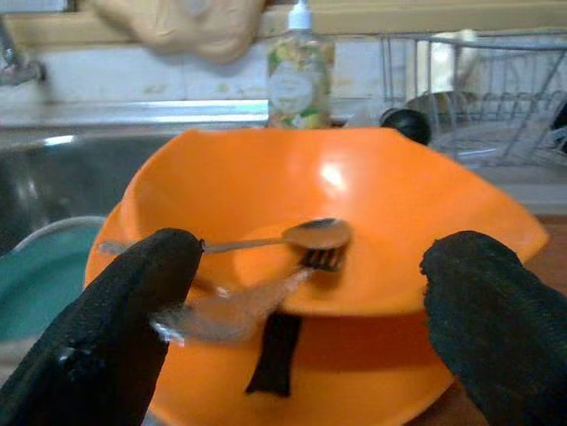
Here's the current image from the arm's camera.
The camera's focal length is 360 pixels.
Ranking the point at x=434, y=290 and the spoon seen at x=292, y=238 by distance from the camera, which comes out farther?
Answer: spoon seen at x=292, y=238
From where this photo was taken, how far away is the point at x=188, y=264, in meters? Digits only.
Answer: 0.093
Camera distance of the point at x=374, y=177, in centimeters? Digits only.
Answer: 24.8
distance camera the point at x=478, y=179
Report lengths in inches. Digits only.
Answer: 7.7
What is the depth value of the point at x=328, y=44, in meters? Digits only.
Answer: 0.405
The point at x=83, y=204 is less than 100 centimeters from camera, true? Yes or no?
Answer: Yes
